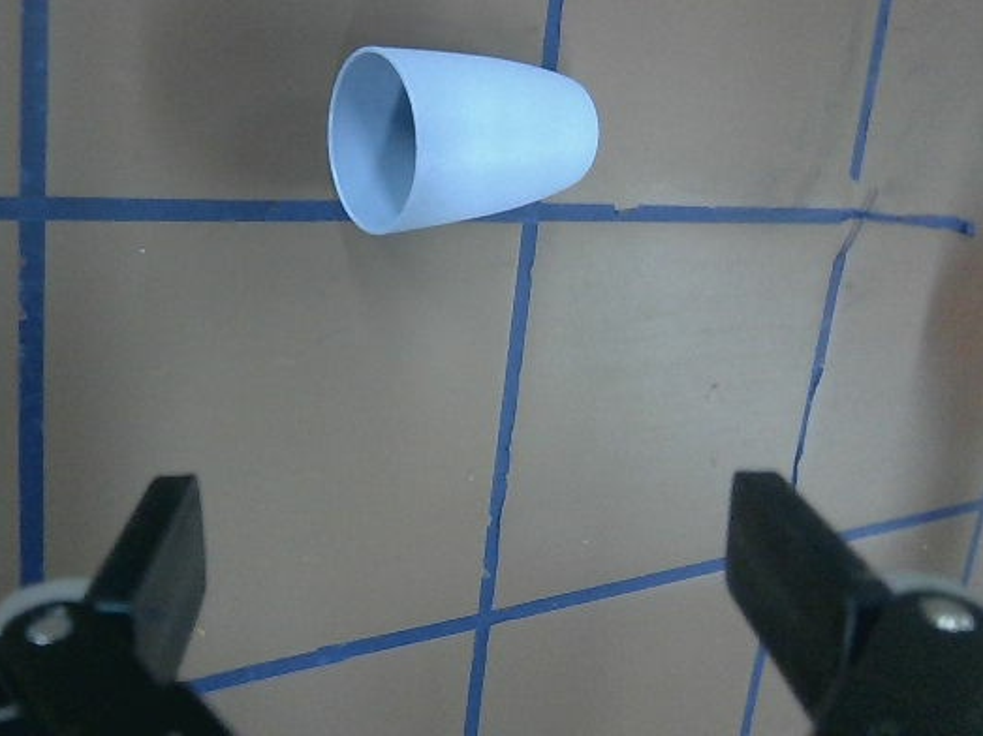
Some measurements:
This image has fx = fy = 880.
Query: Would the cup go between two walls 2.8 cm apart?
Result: No
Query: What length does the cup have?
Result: About 12.0 cm.
